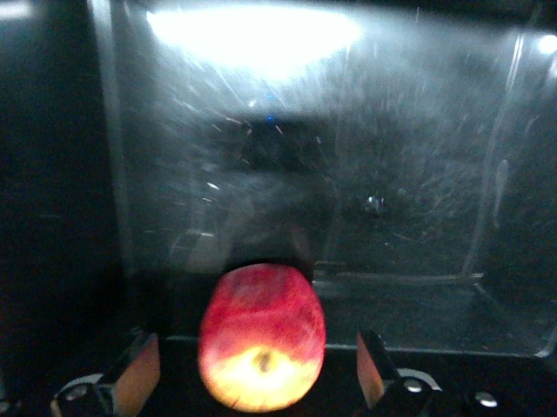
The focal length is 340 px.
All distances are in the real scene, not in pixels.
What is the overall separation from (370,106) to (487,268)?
135 mm

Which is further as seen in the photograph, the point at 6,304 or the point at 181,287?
the point at 181,287

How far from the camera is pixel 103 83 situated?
179 mm

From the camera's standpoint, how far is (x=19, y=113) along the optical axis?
13.8cm

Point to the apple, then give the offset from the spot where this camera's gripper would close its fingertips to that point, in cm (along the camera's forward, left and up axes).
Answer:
(262,349), offset (0.4, -0.1, -0.7)

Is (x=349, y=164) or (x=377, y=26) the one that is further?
(x=349, y=164)

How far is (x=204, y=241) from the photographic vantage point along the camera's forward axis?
0.215 m

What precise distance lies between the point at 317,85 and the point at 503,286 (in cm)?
18.3

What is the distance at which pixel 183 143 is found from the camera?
7.54 inches

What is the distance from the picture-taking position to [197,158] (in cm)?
19.5

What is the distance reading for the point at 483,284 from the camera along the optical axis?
22.7cm

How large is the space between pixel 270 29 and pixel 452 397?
6.87 inches

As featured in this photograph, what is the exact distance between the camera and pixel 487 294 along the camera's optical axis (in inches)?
9.03

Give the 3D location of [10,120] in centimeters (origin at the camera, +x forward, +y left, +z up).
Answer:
(13.4, 10.9, 3.7)

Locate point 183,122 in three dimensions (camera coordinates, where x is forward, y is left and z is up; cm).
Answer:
(18.7, 5.5, 5.0)

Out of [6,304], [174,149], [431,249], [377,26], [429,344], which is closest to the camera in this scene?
[6,304]

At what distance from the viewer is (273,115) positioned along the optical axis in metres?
0.185

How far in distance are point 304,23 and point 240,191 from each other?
96 millimetres
